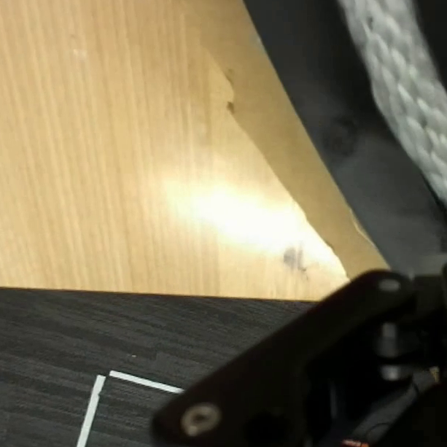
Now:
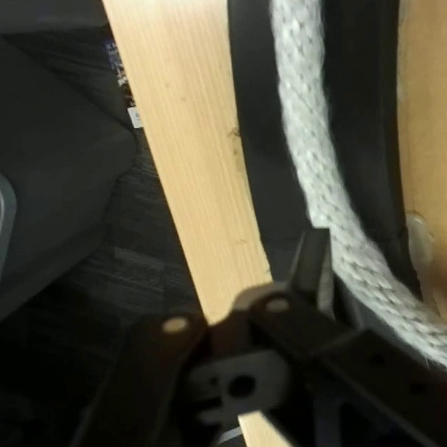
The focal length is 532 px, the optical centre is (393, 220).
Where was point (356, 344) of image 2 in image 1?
on the gripper
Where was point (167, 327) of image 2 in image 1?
on the gripper
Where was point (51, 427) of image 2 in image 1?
out of view
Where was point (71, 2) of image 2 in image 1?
out of view
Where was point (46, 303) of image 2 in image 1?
out of view
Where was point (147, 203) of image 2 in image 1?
out of view
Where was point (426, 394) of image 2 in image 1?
on the gripper
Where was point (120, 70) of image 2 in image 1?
out of view
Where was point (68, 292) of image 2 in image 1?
out of view
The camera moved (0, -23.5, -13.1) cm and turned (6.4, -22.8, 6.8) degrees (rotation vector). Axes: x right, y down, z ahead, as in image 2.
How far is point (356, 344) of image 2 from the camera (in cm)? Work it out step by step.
In image 1: it moves with the camera, so can't triangulate
Estimated depth ~ 9.5 cm
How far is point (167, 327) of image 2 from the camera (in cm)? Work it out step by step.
In image 1: it moves with the camera, so can't triangulate
Estimated depth ~ 10.6 cm
